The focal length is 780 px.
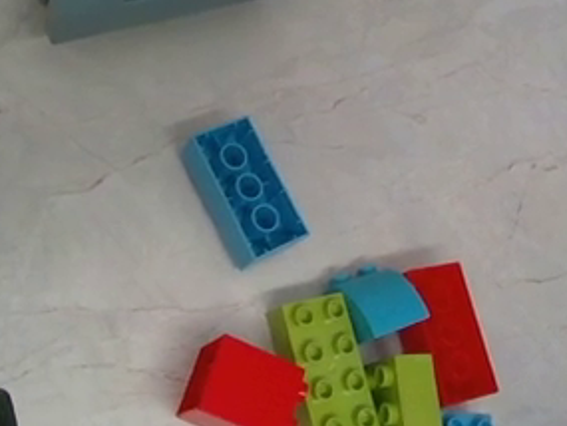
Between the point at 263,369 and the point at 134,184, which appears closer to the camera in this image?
the point at 263,369

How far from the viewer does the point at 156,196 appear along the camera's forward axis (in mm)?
362

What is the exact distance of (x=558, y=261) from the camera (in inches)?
17.55

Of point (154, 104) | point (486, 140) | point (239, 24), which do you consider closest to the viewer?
point (154, 104)

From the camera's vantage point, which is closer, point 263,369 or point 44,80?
point 263,369

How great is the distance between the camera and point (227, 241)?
0.362 meters

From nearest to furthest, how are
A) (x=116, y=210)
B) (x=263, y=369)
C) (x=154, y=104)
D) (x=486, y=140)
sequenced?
(x=263, y=369), (x=116, y=210), (x=154, y=104), (x=486, y=140)

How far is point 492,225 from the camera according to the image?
17.13 inches

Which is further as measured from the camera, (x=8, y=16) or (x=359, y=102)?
(x=359, y=102)

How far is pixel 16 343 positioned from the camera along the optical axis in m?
0.319

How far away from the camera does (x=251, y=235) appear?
35.7 cm

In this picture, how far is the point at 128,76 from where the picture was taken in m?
0.375

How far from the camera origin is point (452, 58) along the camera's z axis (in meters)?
0.465

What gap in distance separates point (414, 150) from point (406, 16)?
89 mm

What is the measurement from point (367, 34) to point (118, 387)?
23.8 centimetres

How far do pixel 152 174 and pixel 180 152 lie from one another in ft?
0.061

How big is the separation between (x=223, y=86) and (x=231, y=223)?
81 mm

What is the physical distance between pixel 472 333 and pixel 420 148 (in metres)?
0.109

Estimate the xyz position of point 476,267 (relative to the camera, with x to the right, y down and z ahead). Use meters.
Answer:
(0.103, 0.029, 0.421)

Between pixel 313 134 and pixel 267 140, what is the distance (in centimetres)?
2.7

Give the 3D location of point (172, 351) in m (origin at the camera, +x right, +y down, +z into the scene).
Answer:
(-0.048, 0.058, 0.343)

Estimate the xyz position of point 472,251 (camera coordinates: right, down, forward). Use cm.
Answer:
(10.2, 2.0, 42.4)

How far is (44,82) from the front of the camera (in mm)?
358
